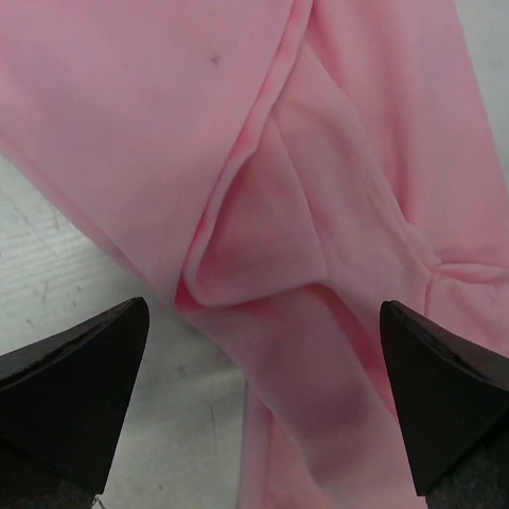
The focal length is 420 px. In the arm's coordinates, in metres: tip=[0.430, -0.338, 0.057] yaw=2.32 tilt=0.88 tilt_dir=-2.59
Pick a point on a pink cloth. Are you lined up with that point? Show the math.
Pink cloth: at (282, 159)
Where the gripper would land if lowered straight down: (261, 304)
Offset right in the image ≈ 0.007 m
Offset up in the image ≈ 0.054 m
Image right, in the arm's axes = (cos(yaw), sin(yaw)) = (cos(2.32), sin(2.32)) = (-0.681, 0.732)
Image up, in the arm's axes = (-sin(yaw), cos(yaw)) = (-0.732, -0.681)
Move = offset right × image right + offset up × image up = 0.007 × (-0.681, 0.732) + 0.054 × (-0.732, -0.681) = (-0.044, -0.032) m
New position = tip + move = (0.430, -0.338) + (-0.044, -0.032) = (0.386, -0.370) m
Distance to move = √((-0.044)² + (-0.032)²) = 0.054 m
Lined up (within 0.02 m)? 0.054 ≥ 0.02, so no
